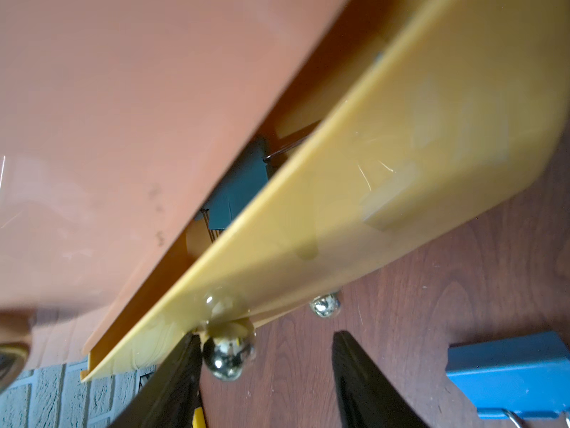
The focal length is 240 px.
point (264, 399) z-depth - 26.9 cm
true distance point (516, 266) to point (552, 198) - 3.7 cm
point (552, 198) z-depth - 13.6 cm
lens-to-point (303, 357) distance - 23.7 cm
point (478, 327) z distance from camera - 15.2 cm
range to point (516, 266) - 14.3 cm
